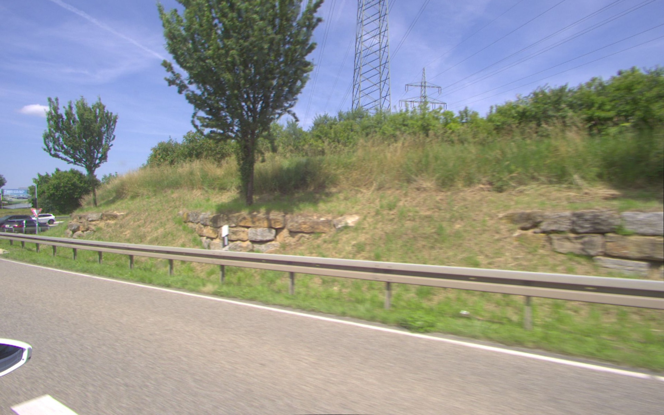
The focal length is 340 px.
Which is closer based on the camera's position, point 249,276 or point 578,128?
point 249,276

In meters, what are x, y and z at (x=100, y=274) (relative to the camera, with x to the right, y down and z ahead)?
(-6.27, 1.57, 9.19)

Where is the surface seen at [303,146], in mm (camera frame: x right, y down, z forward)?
(-1361, -3049, 15997)

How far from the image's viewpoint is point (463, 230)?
26.3 feet

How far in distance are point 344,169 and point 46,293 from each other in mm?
8901

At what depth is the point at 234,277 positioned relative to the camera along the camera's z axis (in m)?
8.82

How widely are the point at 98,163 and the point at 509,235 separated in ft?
66.2

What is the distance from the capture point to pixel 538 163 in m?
8.90

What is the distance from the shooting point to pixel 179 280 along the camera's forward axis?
25.4ft

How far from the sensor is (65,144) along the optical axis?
17.0 metres

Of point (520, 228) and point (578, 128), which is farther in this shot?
point (578, 128)

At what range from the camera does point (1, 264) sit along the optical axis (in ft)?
36.8

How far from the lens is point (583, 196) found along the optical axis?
7.59m

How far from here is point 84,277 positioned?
8.72 meters

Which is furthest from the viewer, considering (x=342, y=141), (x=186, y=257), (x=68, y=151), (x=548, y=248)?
(x=68, y=151)

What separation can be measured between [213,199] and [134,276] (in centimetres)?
601

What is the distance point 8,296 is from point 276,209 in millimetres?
6345

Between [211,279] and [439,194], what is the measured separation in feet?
21.9

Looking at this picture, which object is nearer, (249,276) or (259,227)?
(249,276)

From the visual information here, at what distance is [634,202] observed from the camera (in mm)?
6141

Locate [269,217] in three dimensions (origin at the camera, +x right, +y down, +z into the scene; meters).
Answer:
(-1.86, 0.10, 10.09)

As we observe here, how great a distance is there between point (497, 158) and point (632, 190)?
3130 millimetres

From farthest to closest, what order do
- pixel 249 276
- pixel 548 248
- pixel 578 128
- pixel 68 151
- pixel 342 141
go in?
pixel 68 151, pixel 342 141, pixel 578 128, pixel 249 276, pixel 548 248
